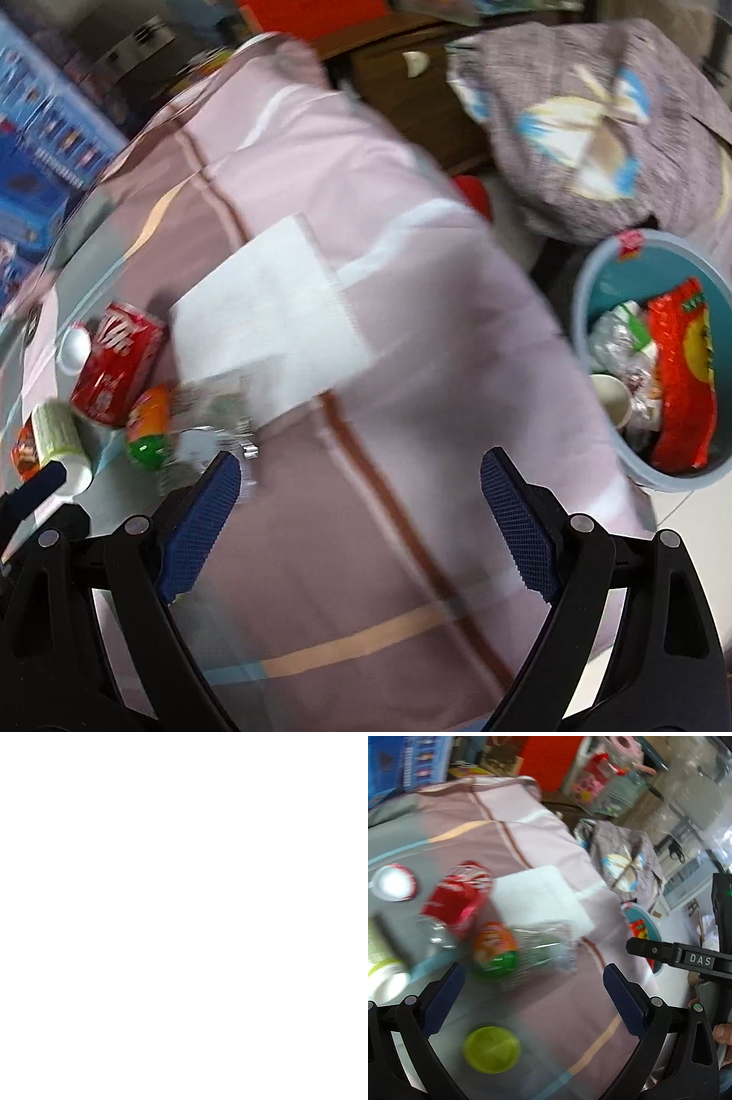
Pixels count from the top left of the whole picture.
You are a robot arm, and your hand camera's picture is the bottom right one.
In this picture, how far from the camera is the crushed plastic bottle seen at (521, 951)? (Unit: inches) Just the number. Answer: 7.3
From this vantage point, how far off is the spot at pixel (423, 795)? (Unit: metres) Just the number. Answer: 0.221
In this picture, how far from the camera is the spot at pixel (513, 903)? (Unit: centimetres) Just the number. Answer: 23.5
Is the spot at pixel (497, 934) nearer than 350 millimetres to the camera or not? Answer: Yes
